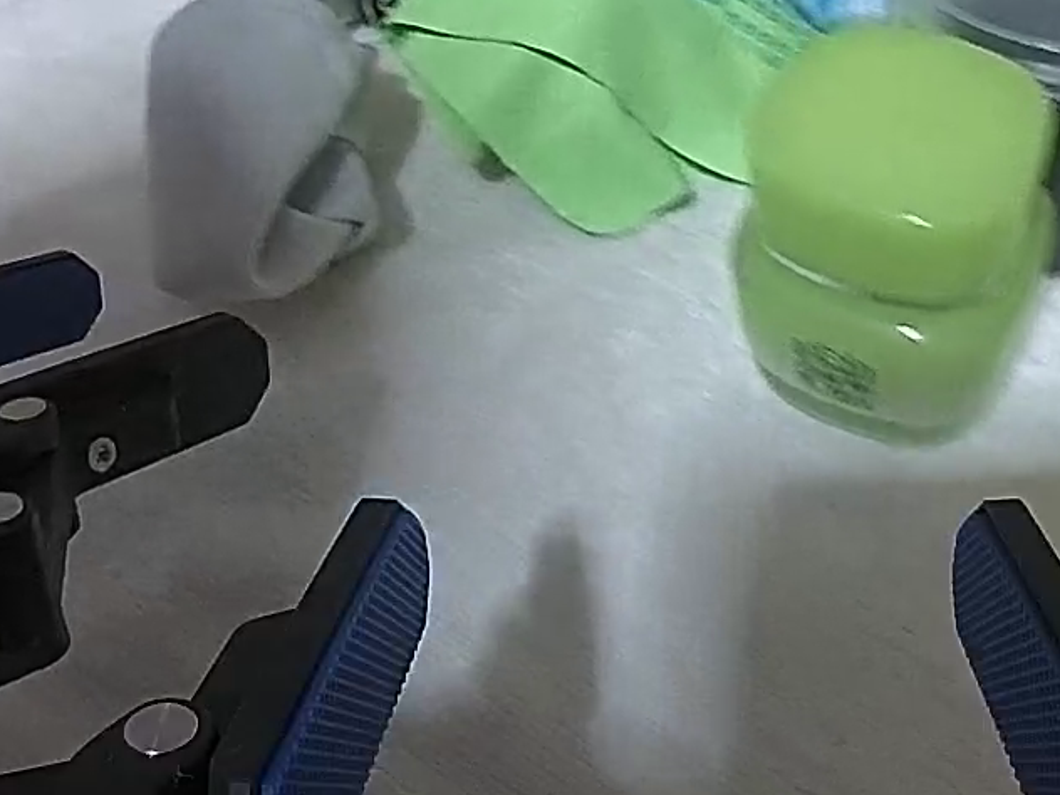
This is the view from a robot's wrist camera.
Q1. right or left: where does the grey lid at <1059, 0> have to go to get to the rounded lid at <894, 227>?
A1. left

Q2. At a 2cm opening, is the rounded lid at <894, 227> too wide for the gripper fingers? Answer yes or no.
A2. Yes

